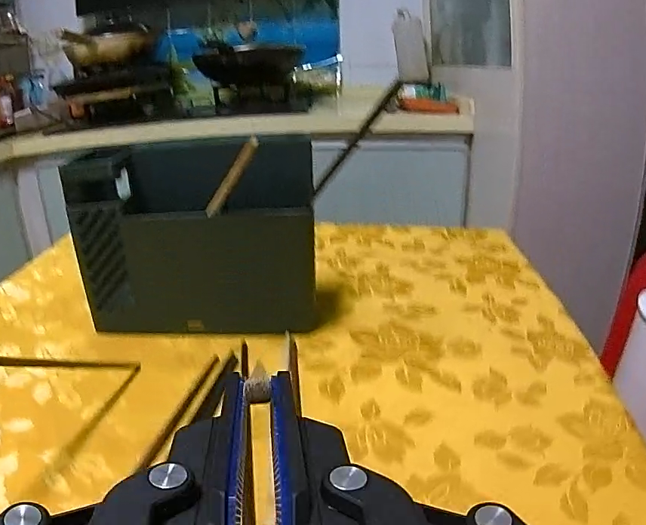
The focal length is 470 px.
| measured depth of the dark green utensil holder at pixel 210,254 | 369 mm. |
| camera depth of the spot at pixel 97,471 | 249 mm. |
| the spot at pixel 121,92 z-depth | 1090 mm. |
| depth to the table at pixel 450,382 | 342 mm. |
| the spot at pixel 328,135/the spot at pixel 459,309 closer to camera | The spot at pixel 459,309. |
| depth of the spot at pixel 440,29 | 1280 mm. |
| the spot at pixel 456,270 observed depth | 523 mm. |
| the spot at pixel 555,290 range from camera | 887 mm. |
